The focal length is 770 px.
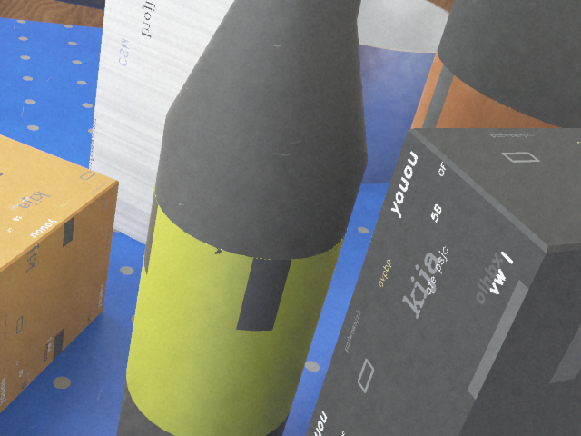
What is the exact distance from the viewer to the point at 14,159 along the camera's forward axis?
1.025ft

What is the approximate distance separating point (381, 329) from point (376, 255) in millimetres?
16

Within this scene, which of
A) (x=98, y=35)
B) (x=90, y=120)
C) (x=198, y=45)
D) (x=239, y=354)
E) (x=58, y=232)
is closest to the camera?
(x=239, y=354)

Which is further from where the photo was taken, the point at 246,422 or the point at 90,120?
the point at 90,120

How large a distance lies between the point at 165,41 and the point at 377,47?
0.516ft

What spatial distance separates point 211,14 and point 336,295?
0.516ft

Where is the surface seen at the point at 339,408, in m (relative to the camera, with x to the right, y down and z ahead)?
(0.012, 0.045, 0.183)

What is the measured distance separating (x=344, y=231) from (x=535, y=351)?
0.096 m

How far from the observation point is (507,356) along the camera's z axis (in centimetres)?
13.7

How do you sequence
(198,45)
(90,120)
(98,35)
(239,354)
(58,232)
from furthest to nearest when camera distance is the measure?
(98,35) > (90,120) > (198,45) > (58,232) > (239,354)

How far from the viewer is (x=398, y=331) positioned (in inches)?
6.33

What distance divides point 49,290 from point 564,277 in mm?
213

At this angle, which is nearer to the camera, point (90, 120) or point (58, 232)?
point (58, 232)

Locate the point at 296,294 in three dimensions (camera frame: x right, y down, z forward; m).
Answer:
(0.002, 0.022, 0.225)

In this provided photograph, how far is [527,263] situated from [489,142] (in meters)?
0.037

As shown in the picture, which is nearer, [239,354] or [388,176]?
[239,354]

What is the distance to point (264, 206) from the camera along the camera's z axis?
20.4 cm

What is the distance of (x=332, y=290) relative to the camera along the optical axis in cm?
40.7

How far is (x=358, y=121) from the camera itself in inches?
8.33

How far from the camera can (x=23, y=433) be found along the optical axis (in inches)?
11.29

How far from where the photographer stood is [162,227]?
0.223 metres

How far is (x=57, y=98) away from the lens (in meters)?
0.523

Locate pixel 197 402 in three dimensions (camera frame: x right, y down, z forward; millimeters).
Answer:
(-29, 58, 241)
